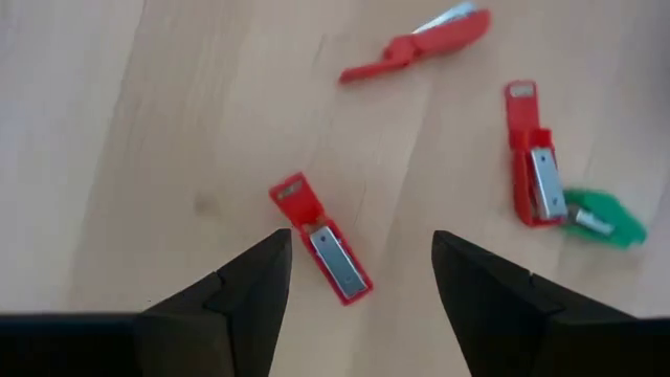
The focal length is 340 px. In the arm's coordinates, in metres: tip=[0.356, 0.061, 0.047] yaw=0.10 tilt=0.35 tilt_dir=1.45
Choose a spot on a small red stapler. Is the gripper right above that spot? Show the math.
Small red stapler: pixel (326, 243)
Spot straight below the gripper: (346, 223)
Error right in the image ~ -0.011 m
Error up in the image ~ -0.008 m
Image right, in the arm's axes = (cos(yaw), sin(yaw)) = (cos(0.10), sin(0.10)) = (0.995, 0.100)
Image up, in the arm's axes = (-sin(yaw), cos(yaw)) = (-0.100, 0.995)
Move = error right * image right + error up * image up = -0.011 * (0.995, 0.100) + (-0.008) * (-0.100, 0.995) = (-0.010, -0.009) m
Target = tip + move = (0.356, 0.061) + (-0.010, -0.009) = (0.346, 0.052) m
Distance to move = sqrt((-0.010)**2 + (-0.009)**2) = 0.013 m
Lined up (within 0.02 m)? 0.013 < 0.02, so yes
